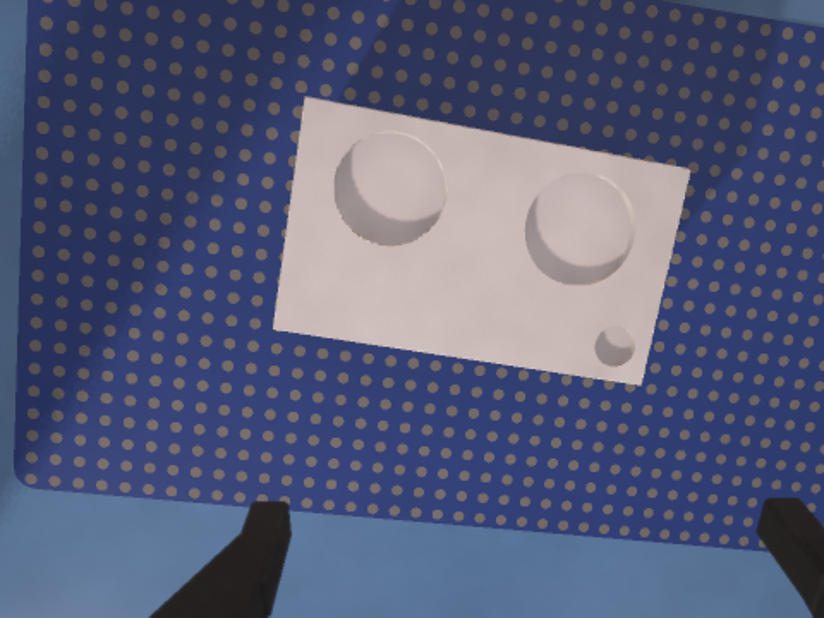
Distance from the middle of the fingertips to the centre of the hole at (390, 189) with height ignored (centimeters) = 6.2
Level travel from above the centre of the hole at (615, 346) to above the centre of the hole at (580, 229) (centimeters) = 4.7
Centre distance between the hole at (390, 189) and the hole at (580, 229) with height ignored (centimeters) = 7.2
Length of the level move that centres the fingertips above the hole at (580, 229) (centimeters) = 6.6
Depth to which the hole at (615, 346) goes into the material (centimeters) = 0.5
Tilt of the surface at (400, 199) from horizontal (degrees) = 0
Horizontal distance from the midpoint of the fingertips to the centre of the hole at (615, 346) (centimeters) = 6.5
